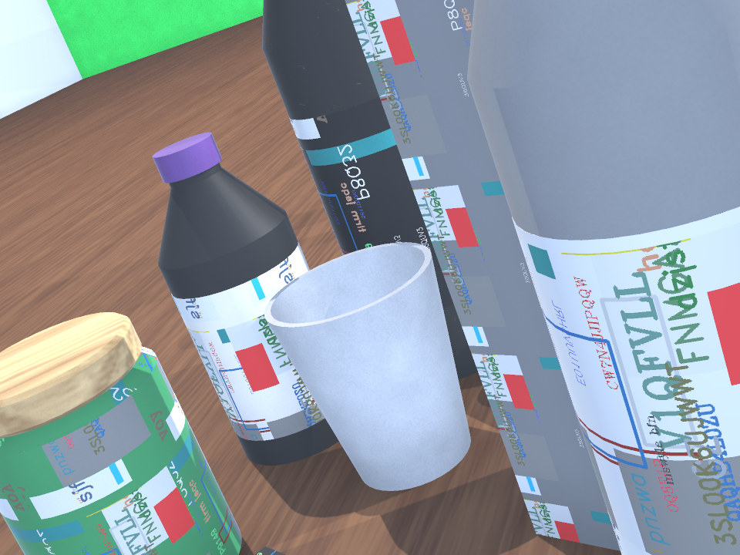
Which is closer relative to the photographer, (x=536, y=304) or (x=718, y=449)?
(x=718, y=449)

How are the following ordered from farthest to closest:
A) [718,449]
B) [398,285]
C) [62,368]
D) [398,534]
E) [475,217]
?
[398,285] > [398,534] > [62,368] > [475,217] > [718,449]

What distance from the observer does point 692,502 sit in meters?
0.234

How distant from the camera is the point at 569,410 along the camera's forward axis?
0.332m

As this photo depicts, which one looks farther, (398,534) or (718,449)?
(398,534)

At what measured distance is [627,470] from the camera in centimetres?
24.3

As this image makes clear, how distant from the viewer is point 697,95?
0.195 m

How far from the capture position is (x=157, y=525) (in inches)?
15.29

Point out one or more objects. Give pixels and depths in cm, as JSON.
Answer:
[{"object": "bottle", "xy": [229, 297], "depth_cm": 46.4}]

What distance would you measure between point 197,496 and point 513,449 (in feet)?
0.434

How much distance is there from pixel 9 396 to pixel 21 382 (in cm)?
1.1

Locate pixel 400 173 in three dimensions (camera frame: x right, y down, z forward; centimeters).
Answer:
(1.4, -5.0, 47.5)

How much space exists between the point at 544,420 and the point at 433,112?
0.371 feet

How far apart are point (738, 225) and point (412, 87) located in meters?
0.129

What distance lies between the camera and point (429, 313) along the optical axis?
1.361ft

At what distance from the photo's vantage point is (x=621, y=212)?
208 millimetres

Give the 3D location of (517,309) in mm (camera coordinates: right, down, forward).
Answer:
(48, 10, 325)

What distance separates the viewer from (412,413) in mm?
419
